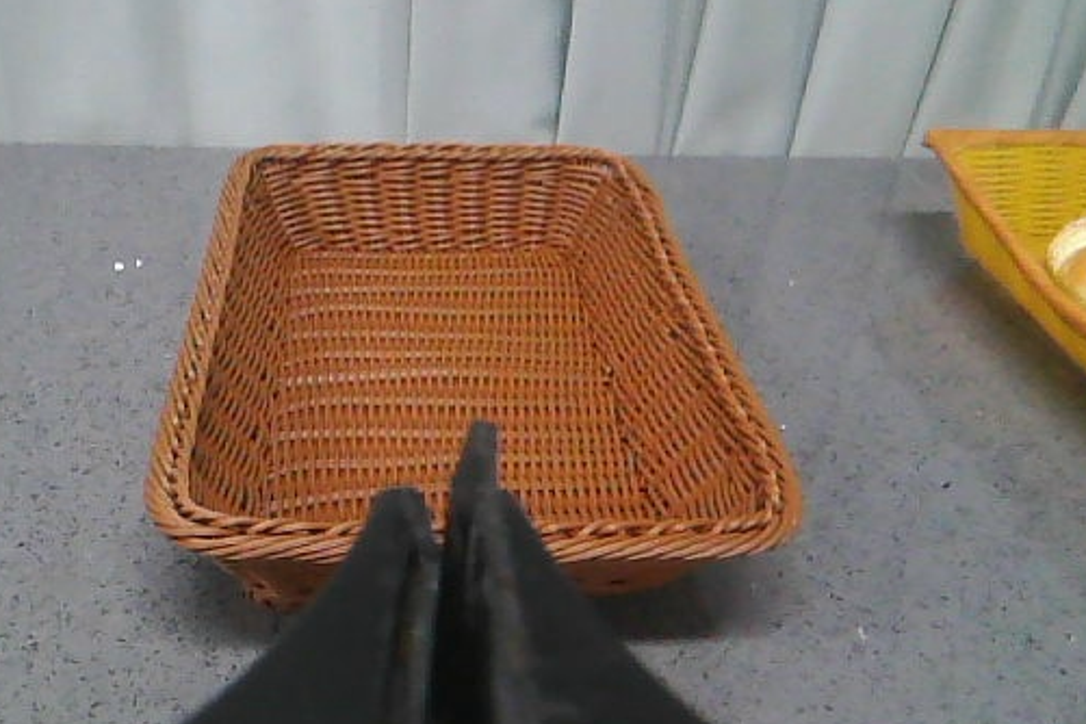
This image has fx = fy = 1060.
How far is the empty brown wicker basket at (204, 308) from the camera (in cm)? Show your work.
True span ≈ 24.6 cm
Opposite edges: (170, 383), (736, 356)
Span in pixels = sqrt((736 - 170)^2 + (383 - 356)^2) = 567 px
Depth = focal length * true span / span in pixels = 1060 * 24.6 / 567 = 46.0 cm
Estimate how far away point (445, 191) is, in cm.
64.8
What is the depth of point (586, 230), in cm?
64.3
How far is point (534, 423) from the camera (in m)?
0.511
